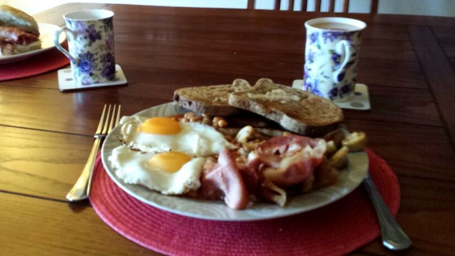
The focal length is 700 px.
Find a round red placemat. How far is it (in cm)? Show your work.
Position in the image: (248, 234)
Edges: (108, 223), (398, 209)
Size in pixels = sqrt((398 - 108)^2 + (223 - 209)^2) = 290 px
True size ≈ 30.4 cm
Depth = focal length * true size / size in pixels = 700 * 30.4 / 290 = 73.4 cm
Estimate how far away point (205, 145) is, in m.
0.82
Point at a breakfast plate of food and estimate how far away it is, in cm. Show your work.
Position in the image: (236, 153)
Edges: (101, 155), (365, 153)
Size in pixels = sqrt((365 - 101)^2 + (155 - 153)^2) = 264 px
True size ≈ 29.7 cm
Depth = focal length * true size / size in pixels = 700 * 29.7 / 264 = 78.8 cm
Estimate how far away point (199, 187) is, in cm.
74.2
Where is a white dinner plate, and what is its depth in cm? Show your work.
Position in the image: (218, 206)
Edges: (108, 173), (349, 192)
Size in pixels = sqrt((349 - 108)^2 + (192 - 173)^2) = 242 px
True size ≈ 25.1 cm
Depth = focal length * true size / size in pixels = 700 * 25.1 / 242 = 72.6 cm
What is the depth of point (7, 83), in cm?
119.4
